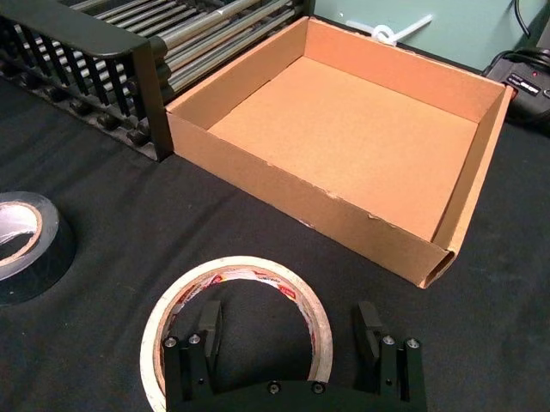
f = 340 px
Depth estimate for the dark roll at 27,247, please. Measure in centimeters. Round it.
17
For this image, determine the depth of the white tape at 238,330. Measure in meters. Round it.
0.18
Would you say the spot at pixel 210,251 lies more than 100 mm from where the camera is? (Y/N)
Y.
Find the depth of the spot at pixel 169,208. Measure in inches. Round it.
9
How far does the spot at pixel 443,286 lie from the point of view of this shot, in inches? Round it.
8
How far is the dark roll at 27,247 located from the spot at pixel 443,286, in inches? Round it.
9
